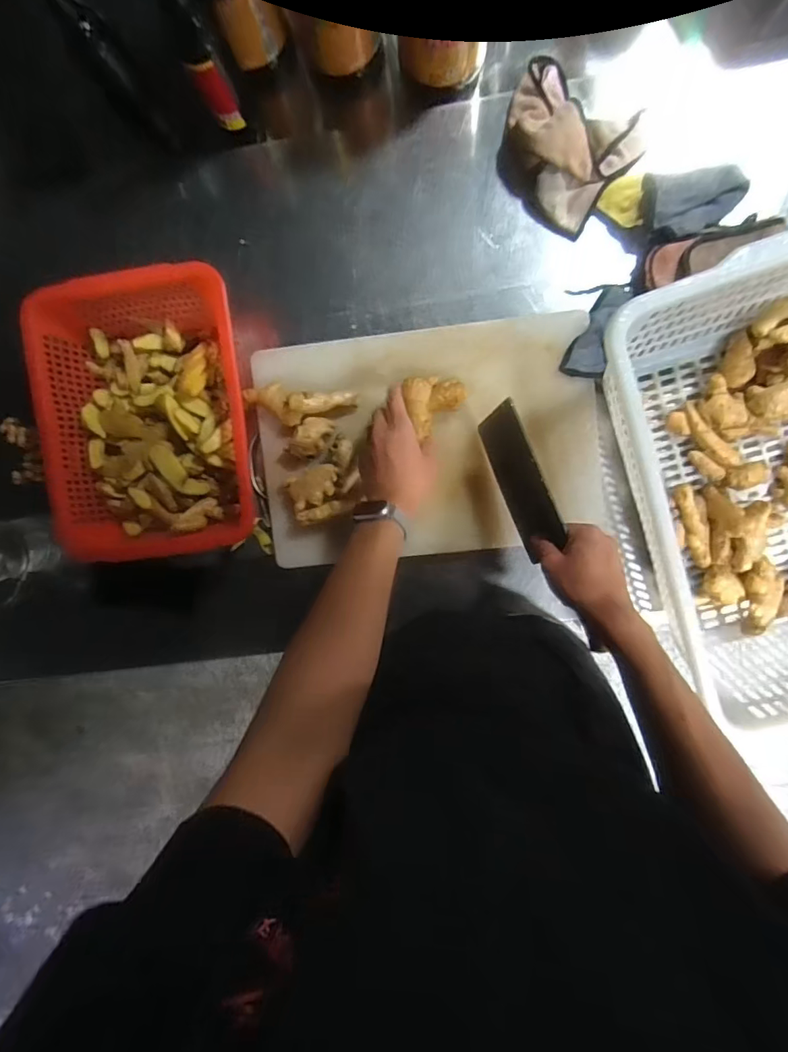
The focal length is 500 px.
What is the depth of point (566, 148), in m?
0.594
